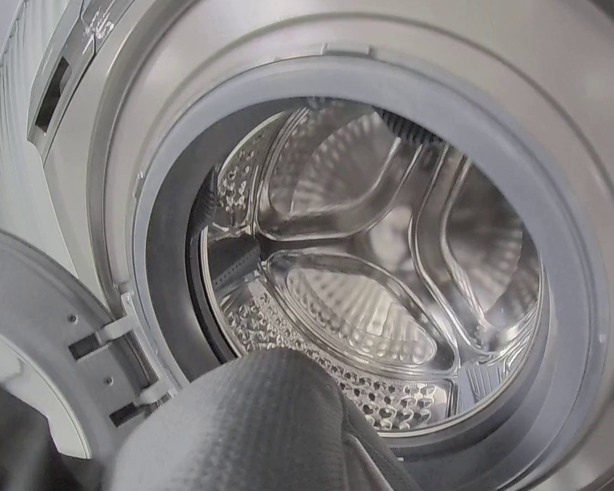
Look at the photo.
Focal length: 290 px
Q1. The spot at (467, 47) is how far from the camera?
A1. Roughly 9.3 cm

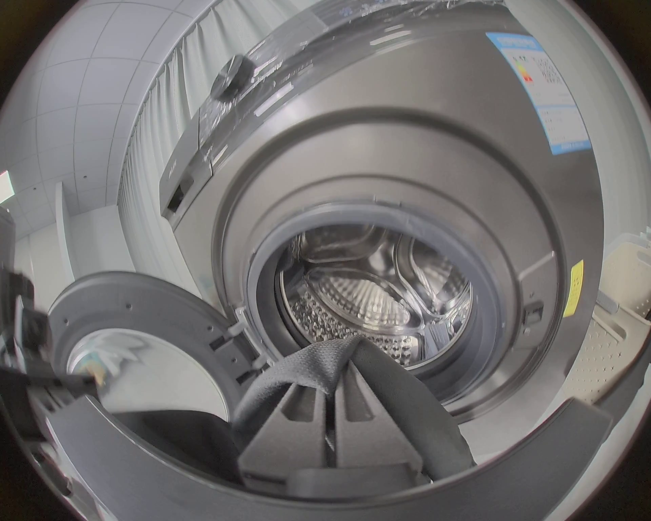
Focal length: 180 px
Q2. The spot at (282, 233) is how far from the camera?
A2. Roughly 18.0 cm

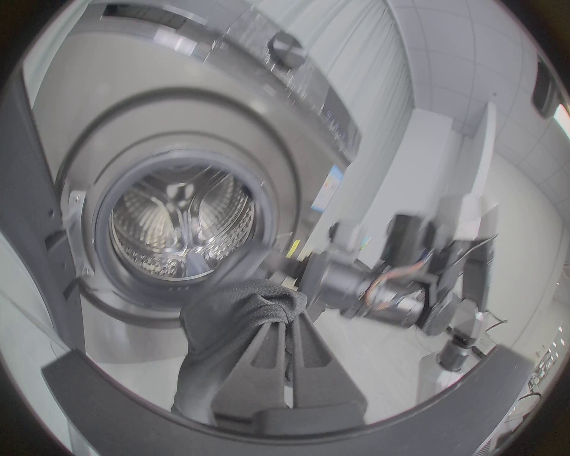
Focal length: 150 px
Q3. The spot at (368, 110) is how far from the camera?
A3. Roughly 110.3 cm

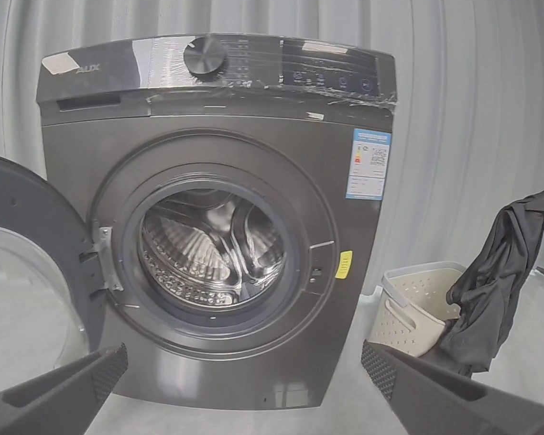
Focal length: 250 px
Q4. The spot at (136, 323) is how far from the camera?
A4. Roughly 45.8 cm

